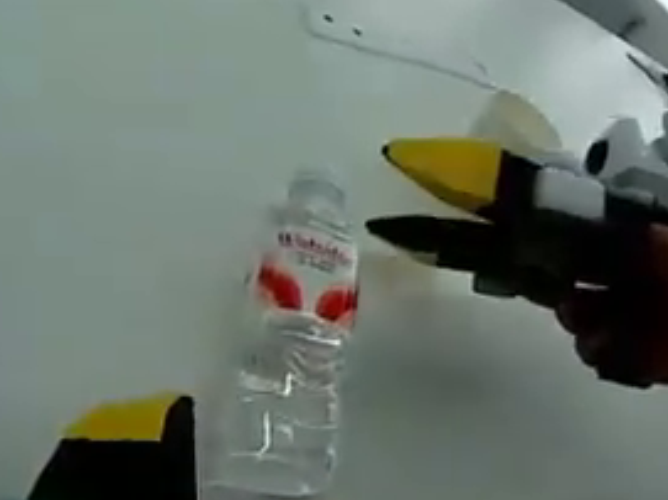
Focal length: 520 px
Prompt: For my depth test, please say which of the spot at (156, 109) and the spot at (16, 97) is the farther object.
Response: Farther: the spot at (156, 109)

Prompt: distance camera the large round white table at (18, 55)
Response: The large round white table at (18, 55) sits about 0.272 m away.

Prompt: Tell which is farther away: the spot at (639, 80) or the spot at (215, 486).
Response: The spot at (639, 80) is the farther one.

Prompt: Depth estimate for the spot at (260, 385), please.
Response: I'd say 0.196 m.

Prompt: What's the z-distance of the spot at (452, 240) from the camera?
Response: 0.289 m or so.

Prompt: From where this photo was taken, how far away is the spot at (200, 291)?
Response: The depth is 0.259 m.

Prompt: How long would a straight line from the large round white table at (18, 55) to the spot at (639, 80) be?
Response: Best guess: 1.436 m.

Prompt: Please give distance of the spot at (260, 385) from the spot at (200, 291).
Response: Roughly 0.079 m in a straight line.

